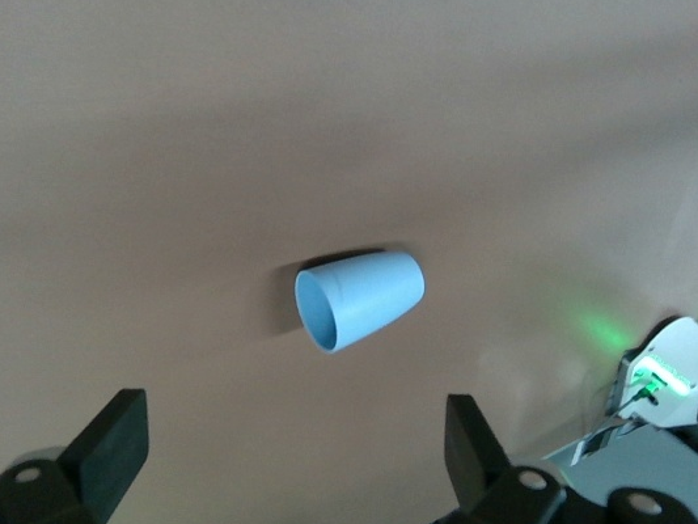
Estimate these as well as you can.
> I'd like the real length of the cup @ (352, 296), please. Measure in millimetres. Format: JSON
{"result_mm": 120}
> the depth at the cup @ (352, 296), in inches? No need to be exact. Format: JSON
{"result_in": 17}
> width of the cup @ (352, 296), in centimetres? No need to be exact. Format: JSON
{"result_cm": 7}
